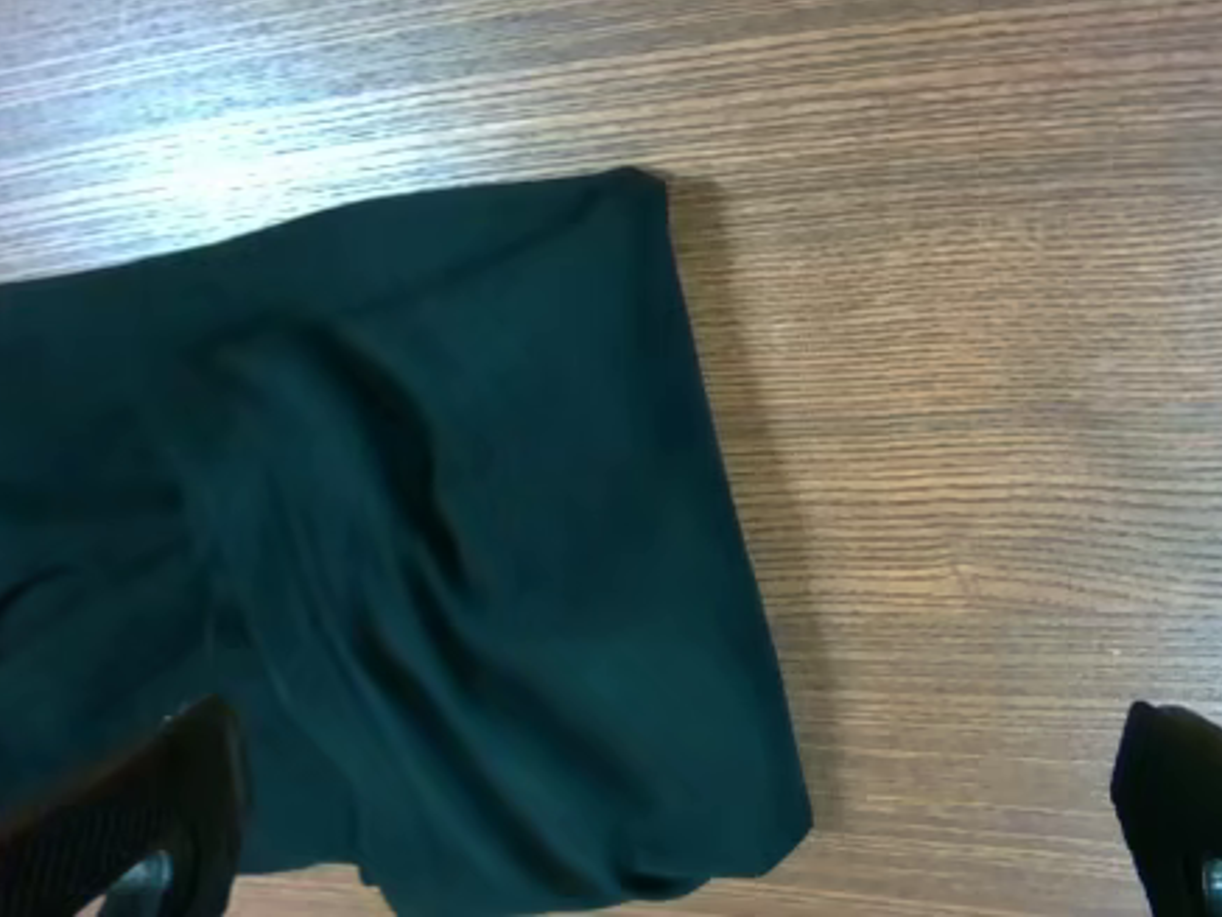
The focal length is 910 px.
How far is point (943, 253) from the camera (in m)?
0.222
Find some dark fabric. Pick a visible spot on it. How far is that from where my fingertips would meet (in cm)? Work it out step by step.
Where the fingertips would meet: pixel (698, 744), depth ≈ 9.5 cm
Dark fabric: pixel (292, 471), depth ≈ 25.8 cm
Ahead = object depth - fingertip depth = 25.8 - 9.5 = 16.3 cm
Right of the fingertips ≈ -11.6 cm
Down from the fingertips ≈ -1.8 cm
Straight-line distance = √(ahead² + right² + down²) = √(16.3² + (-11.6)² + (-1.8)²) = 20.1 cm
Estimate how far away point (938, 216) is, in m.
0.221
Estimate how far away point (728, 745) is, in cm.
24.9
